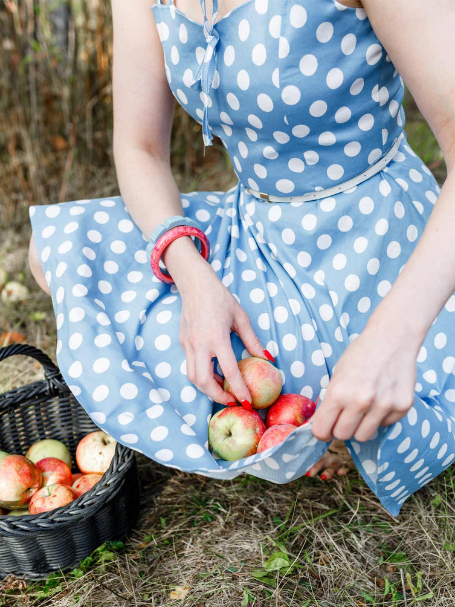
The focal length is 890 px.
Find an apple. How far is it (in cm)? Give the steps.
Position in the image: (259, 381)
Opposite edges: (242, 359), (274, 400)
Size in the image = √((274 - 242)² + (400 - 359)²) = 52 px
True size ≈ 6.0 cm
Depth = focal length × true size / size in the image = 890 × 6.0 / 52 = 102.7 cm
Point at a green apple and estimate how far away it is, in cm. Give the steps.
Position in the image: (235, 433)
Opposite edges: (208, 447), (261, 418)
Size in the image = √((261 - 208)² + (447 - 418)²) = 60 px
True size ≈ 6.9 cm
Depth = focal length × true size / size in the image = 890 × 6.9 / 60 = 102.3 cm
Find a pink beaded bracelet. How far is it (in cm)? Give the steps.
Position in the image: (168, 240)
Opposite edges: (150, 266), (201, 230)
Size in the image = √((201 - 150)² + (266 - 230)²) = 62 px
True size ≈ 7.8 cm
Depth = focal length × true size / size in the image = 890 × 7.8 / 62 = 112.0 cm
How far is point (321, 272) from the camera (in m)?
1.079
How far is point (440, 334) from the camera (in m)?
1.061
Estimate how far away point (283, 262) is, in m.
1.100
